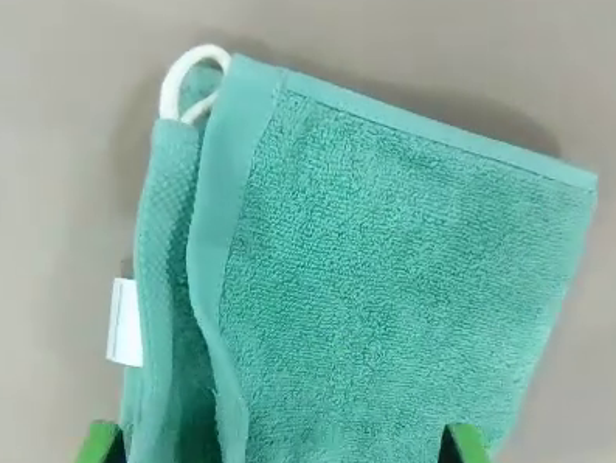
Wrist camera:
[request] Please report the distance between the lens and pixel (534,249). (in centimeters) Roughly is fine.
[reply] 21 cm
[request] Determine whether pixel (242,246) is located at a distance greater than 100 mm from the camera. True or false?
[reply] true
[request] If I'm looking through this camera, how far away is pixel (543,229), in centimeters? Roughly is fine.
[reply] 20 cm
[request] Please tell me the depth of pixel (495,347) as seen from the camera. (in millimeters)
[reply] 219 mm
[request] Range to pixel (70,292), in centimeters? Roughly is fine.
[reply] 21 cm
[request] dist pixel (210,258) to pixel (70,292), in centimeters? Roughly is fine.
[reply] 7 cm
